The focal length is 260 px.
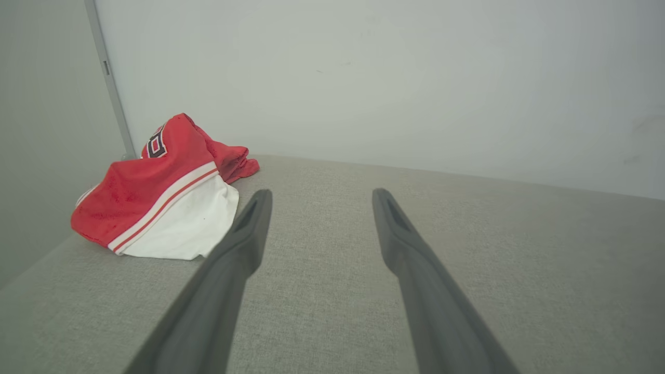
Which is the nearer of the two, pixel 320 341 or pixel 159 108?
pixel 320 341

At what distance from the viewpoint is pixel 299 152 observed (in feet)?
2.465

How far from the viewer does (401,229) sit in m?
0.076

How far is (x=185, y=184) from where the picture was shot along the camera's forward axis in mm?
318

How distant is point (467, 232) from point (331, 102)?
1.573 ft

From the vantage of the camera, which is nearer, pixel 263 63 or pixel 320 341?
pixel 320 341

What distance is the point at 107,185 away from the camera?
0.293m

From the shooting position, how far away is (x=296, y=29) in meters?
0.609

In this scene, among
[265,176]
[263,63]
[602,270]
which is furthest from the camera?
[263,63]

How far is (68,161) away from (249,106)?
1.609 feet

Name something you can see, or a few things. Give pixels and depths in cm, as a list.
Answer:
- garment (160, 192): 30.9 cm

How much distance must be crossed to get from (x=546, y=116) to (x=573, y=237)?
1.431 ft

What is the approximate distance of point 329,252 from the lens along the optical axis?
0.936ft

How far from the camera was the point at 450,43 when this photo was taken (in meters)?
0.580

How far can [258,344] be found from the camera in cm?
20.2

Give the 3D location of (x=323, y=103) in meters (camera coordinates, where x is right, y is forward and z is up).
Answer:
(-0.019, 0.680, 0.204)

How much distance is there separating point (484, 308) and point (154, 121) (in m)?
0.926

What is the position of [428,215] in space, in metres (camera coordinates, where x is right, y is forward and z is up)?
(0.138, 0.356, -0.051)
